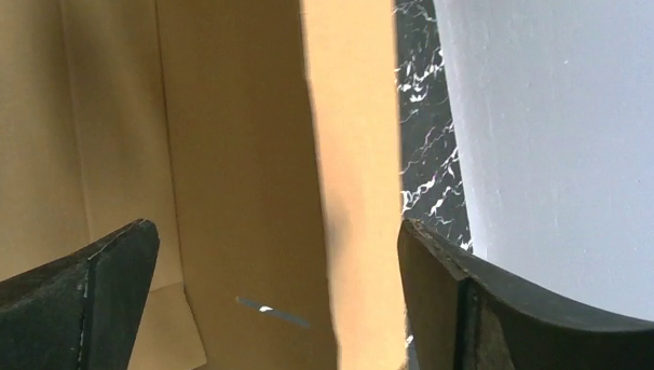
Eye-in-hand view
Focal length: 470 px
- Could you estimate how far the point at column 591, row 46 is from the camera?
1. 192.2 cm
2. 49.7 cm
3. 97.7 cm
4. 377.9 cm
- 2
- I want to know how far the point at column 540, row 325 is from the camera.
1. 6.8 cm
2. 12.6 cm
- 1
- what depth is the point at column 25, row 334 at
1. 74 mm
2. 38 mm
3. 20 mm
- 1
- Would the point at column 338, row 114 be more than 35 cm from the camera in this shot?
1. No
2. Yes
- 1
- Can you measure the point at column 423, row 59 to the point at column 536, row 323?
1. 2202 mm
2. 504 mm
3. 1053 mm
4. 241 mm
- 2
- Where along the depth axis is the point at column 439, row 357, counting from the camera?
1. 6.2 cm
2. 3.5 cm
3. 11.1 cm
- 3
